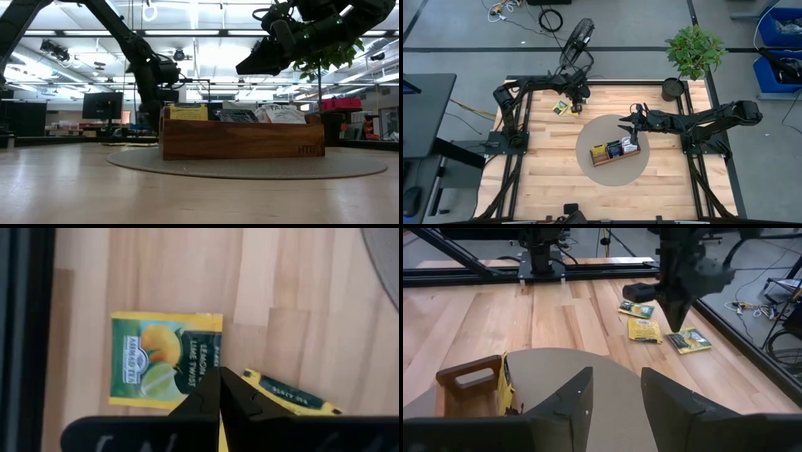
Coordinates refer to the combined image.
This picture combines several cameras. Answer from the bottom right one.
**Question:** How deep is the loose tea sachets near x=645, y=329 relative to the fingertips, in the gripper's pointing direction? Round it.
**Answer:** Looks like 0.30 m.

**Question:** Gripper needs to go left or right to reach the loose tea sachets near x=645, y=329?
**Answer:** Looks like right.

